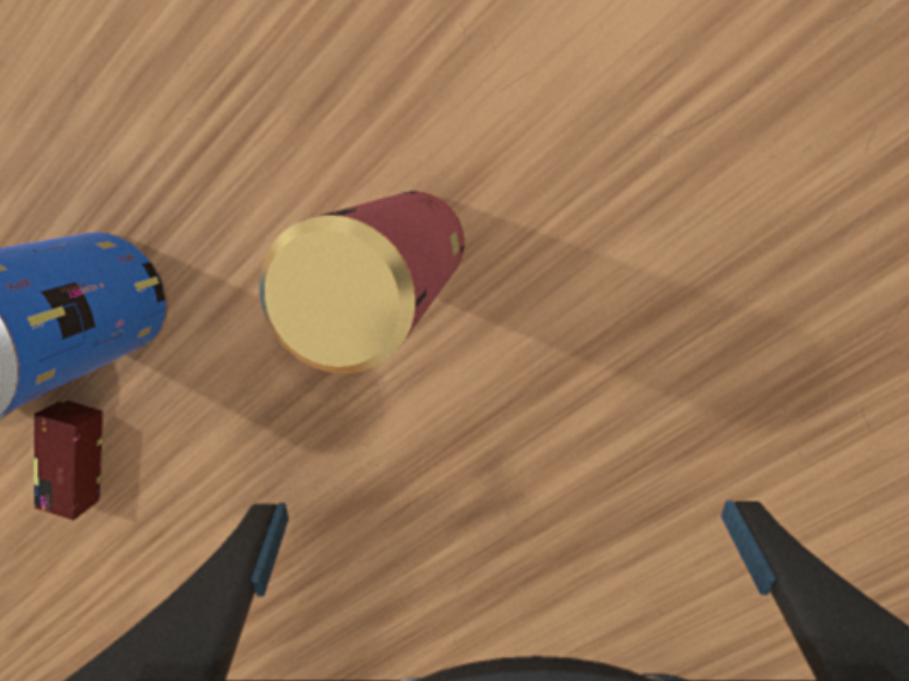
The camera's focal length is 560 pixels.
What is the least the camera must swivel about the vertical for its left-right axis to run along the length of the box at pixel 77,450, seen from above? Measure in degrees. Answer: roughly 76 deg
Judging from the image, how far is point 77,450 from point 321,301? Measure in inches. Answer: roughly 11 inches
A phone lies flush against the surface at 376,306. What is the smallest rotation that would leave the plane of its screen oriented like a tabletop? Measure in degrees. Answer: roughly 0 deg
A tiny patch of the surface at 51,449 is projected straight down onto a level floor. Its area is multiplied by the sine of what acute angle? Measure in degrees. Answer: roughly 90 deg
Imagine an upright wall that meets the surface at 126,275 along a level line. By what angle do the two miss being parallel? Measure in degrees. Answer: roughly 0 deg
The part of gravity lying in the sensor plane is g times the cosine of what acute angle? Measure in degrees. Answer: roughly 70 deg
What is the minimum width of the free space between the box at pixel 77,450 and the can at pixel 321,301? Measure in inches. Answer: roughly 9 inches
